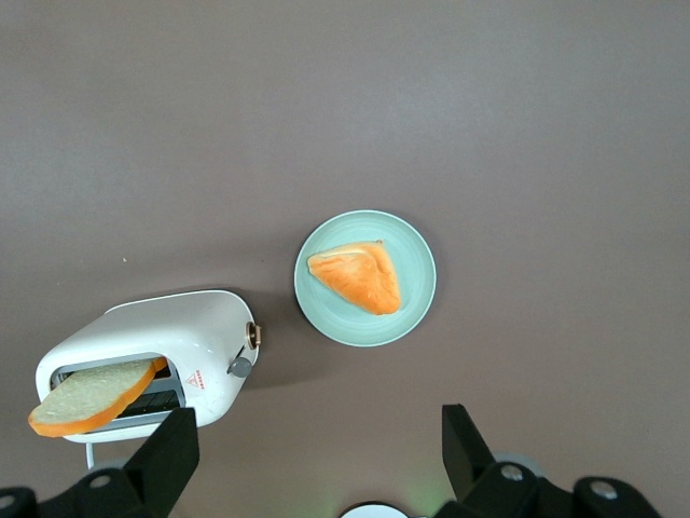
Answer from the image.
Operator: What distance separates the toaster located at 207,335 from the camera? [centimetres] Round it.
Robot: around 48 cm
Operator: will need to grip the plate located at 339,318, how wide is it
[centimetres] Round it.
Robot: around 20 cm
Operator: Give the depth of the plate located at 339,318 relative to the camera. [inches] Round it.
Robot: around 24 in
